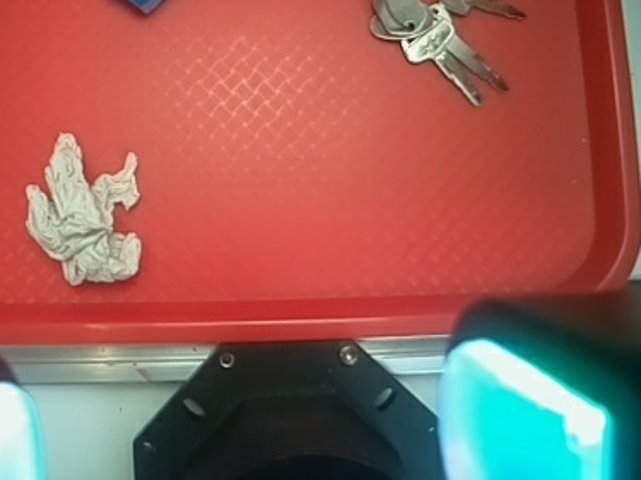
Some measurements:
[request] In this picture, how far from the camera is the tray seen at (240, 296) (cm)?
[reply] 29.3 centimeters
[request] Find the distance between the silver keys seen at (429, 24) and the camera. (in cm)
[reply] 30.3 centimeters
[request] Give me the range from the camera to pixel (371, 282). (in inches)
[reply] 11.9 inches
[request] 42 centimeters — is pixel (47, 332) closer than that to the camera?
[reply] yes
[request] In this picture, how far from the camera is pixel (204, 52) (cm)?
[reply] 28.7 centimeters
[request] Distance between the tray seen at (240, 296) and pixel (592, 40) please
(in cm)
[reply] 23.6 centimeters
